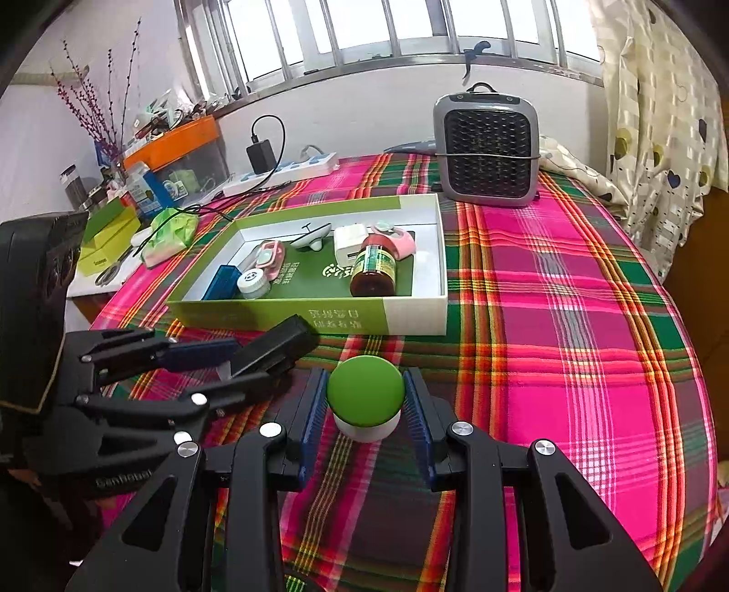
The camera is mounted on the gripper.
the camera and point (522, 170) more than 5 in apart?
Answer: yes
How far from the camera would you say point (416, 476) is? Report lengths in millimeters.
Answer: 119 mm
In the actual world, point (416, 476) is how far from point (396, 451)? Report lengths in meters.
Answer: 0.018 m
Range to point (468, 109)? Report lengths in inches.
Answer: 8.5 in
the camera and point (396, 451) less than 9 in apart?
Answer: yes
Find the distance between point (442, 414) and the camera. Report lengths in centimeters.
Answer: 8.7 cm
